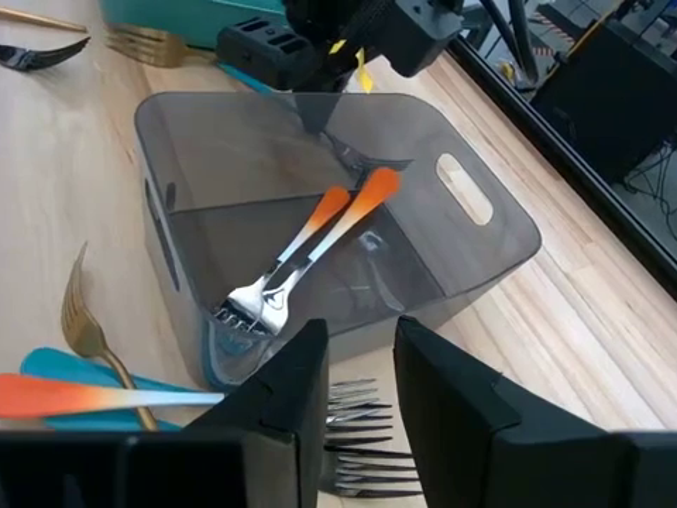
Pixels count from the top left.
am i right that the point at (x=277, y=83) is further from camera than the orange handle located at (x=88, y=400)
Yes

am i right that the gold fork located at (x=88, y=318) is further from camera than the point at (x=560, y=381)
No

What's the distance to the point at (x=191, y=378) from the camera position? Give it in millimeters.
Somewhere near 226 millimeters.

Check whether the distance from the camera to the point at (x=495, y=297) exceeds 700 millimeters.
No

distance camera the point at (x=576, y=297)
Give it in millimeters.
378 millimeters.

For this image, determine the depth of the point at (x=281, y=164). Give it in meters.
The point at (x=281, y=164) sits about 0.313 meters away.

